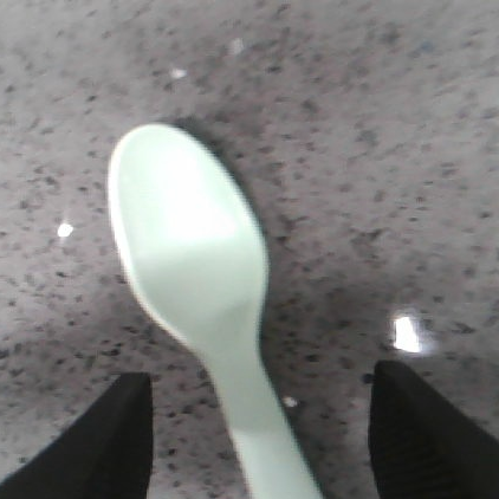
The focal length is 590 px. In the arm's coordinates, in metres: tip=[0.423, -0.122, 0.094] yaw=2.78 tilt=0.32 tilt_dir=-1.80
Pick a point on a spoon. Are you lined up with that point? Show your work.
Spoon: at (195, 248)
Spot straight below the gripper: (261, 386)
Offset right in the picture ≈ -0.016 m
Offset up in the picture ≈ 0.030 m
Picture right, in the arm's axes = (cos(yaw), sin(yaw)) = (cos(2.78), sin(2.78)) = (-0.935, 0.354)
Picture up, in the arm's axes = (-sin(yaw), cos(yaw)) = (-0.354, -0.935)
Move = offset right · picture right + offset up · picture up = -0.016 · (-0.935, 0.354) + 0.030 · (-0.354, -0.935) = (0.004, -0.034) m
Goal = tip + move = (0.423, -0.122) + (0.004, -0.034) = (0.427, -0.156) m
Distance to move = √(0.004² + (-0.034)²) = 0.034 m
Lined up (within 0.02 m)? 0.034 ≥ 0.02, so no
